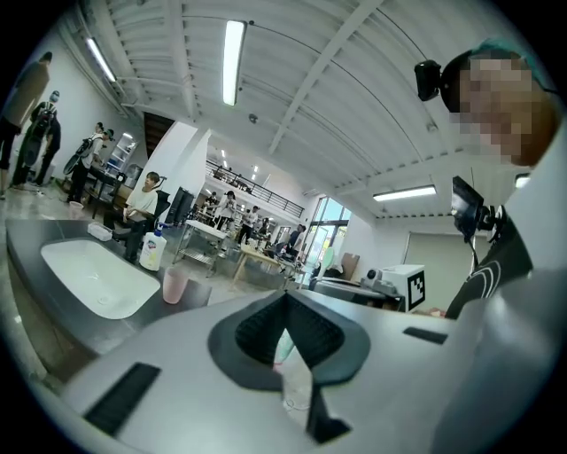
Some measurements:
### Compare pixel <183, 221> with pixel <198, 250>: which one is closer to the camera?
A. pixel <198, 250>
B. pixel <183, 221>
A.

### depth of pixel <205, 140>
A. 2.34m
B. 1.27m
A.

### Find the difference in distance from the camera, pixel <376, 156> versus pixel <190, 292>.
A. 0.40m
B. 0.71m
C. 1.27m
C.

### Where along the depth axis is pixel <312, 116>, counting from the camera?
A. 3.29m
B. 1.07m
C. 2.26m
D. 1.56m
D.

### Depth to pixel <260, 178>, please.
A. 1.89m
B. 4.10m
B.

### How far is pixel <312, 116> located from pixel <190, 292>?
A. 2.27m
B. 1.12m
A.

### Say how far pixel <198, 250> is from pixel <376, 156>.
A. 6.70m
B. 12.73m
C. 3.53m
D. 1.86m
C.

